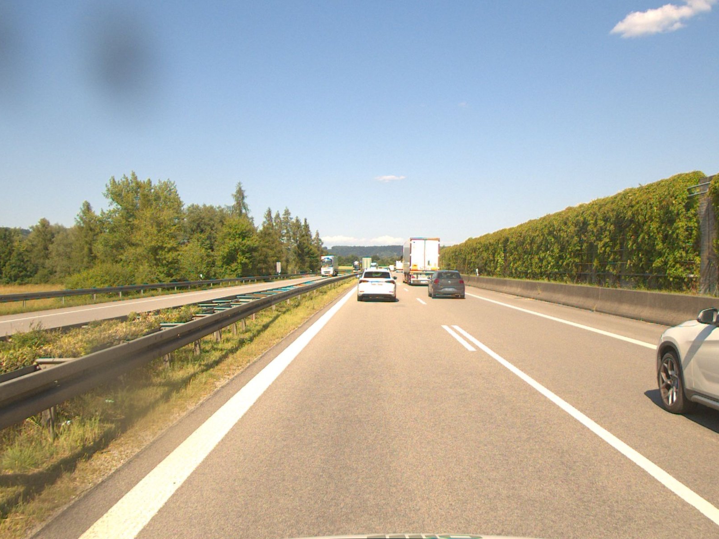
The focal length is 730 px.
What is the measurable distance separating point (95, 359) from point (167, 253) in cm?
5414

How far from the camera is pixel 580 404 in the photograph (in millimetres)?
7992

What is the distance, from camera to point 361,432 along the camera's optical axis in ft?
22.2

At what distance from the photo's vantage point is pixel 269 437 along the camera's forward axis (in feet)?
21.2

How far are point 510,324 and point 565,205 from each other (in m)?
22.2

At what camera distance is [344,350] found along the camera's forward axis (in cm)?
1316

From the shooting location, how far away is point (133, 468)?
5.48 m

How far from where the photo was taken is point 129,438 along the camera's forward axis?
6413 millimetres

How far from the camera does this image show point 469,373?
33.6ft

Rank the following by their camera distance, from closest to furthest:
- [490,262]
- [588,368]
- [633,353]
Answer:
[588,368]
[633,353]
[490,262]

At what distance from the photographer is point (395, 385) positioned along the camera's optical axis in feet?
30.5

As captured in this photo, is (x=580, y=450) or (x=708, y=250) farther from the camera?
(x=708, y=250)

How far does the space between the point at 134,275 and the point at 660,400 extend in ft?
166

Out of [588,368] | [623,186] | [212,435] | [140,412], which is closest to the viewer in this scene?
[212,435]

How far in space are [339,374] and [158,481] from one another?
200 inches

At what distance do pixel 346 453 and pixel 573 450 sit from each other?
189 centimetres

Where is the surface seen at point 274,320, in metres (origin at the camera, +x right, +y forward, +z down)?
(-2.21, 19.10, 1.26)

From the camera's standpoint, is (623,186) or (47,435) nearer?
(47,435)

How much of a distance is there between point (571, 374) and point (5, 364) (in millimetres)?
7247

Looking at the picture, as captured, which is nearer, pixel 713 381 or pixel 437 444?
pixel 437 444

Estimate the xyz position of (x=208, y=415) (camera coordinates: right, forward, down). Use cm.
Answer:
(-152, 738, 140)

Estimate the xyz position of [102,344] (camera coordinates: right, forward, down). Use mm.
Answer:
(-2394, 6852, 669)

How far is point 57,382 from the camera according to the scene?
581 cm
